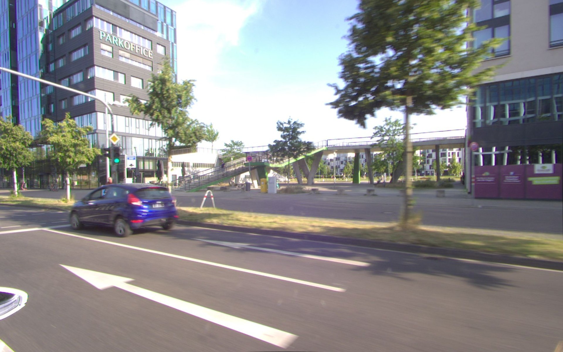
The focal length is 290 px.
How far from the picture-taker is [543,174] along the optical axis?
1617cm

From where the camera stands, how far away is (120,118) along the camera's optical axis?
47.7m

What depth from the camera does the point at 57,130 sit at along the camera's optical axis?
59.3 ft

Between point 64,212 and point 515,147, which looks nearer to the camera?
point 64,212

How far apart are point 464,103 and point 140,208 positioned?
9079 mm

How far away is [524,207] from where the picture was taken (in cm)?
1413

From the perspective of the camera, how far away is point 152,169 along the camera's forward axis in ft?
159

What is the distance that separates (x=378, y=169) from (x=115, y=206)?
33.0 m

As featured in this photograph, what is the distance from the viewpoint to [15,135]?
22.1 metres

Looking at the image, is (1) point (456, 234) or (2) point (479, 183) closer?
(1) point (456, 234)

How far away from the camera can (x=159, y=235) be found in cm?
828

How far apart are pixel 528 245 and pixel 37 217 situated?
16.7 meters

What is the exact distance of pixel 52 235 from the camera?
8.13m

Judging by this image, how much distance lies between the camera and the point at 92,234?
8.45 m

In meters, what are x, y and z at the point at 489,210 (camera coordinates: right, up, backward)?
(9.94, -1.34, -13.78)

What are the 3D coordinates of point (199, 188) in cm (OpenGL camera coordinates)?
(-936, -81, -3261)

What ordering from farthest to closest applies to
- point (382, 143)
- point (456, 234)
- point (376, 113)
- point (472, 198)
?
point (382, 143) → point (472, 198) → point (376, 113) → point (456, 234)

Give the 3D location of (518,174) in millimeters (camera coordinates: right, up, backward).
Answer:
(13786, 365, -16756)

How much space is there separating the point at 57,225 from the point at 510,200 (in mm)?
22400

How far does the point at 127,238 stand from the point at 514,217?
1432 cm

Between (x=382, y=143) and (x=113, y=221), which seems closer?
(x=113, y=221)

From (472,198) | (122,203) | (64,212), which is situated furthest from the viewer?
(472,198)

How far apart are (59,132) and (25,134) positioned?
8.69 m
